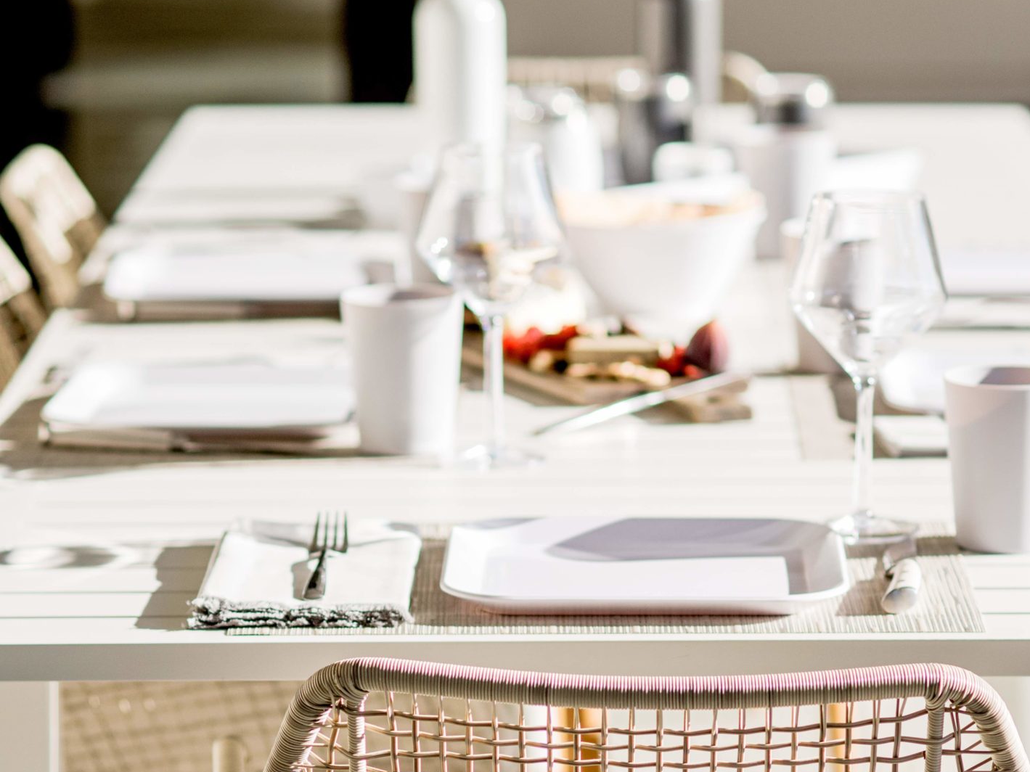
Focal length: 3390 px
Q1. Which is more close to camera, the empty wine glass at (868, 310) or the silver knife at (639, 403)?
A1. The empty wine glass

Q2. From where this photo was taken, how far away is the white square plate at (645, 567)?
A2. Approx. 7.5 feet

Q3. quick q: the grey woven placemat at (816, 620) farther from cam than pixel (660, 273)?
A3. No

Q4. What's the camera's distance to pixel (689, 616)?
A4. Approx. 7.3 feet

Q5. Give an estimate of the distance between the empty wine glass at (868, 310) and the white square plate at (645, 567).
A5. Approx. 0.8 feet

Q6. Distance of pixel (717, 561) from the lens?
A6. Approx. 7.6 feet

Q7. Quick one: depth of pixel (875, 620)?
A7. Approx. 7.3 feet

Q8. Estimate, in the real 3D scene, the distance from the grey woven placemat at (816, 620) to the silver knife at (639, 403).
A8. Approx. 1.7 feet

